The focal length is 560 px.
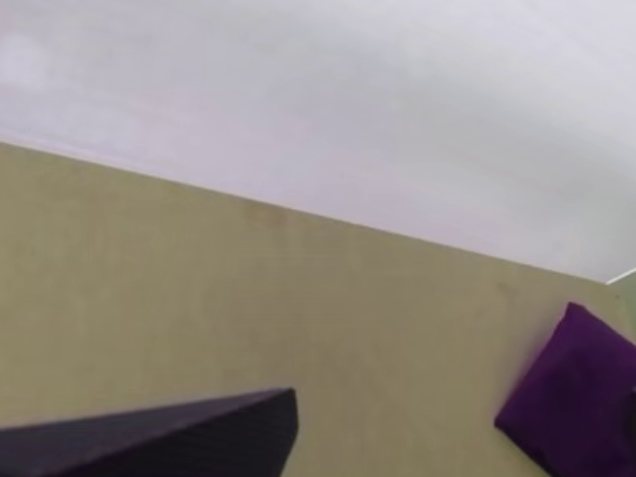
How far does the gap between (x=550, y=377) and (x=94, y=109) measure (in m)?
0.557

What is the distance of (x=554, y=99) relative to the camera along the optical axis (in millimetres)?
586

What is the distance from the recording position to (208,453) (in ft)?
0.254

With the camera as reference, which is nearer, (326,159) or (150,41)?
(150,41)

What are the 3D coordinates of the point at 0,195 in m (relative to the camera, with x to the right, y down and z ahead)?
(-0.243, -0.034, 0.373)

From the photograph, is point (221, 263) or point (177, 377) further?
point (221, 263)

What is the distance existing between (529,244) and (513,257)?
51 mm

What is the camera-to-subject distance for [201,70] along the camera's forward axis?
513 mm

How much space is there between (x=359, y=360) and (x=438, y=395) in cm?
9.1

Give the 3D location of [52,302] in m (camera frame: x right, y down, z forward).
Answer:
(-0.190, 0.041, 0.363)

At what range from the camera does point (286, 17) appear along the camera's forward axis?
0.467m

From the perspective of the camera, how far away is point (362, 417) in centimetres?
45.3

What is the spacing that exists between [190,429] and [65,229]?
0.364m

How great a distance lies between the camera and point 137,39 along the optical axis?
18.42 inches

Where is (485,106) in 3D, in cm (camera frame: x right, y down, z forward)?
(18.2, -15.0, 59.3)

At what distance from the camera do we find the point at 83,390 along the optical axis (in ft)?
1.140

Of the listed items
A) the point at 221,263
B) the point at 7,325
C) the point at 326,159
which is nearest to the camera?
the point at 7,325

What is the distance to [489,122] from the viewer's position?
61.7 cm

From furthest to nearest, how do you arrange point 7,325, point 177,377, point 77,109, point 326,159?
point 326,159 → point 77,109 → point 177,377 → point 7,325

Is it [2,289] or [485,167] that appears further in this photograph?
[485,167]

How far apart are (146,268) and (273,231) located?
0.127 metres

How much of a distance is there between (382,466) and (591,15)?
466 millimetres

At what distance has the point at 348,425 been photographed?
0.441 metres
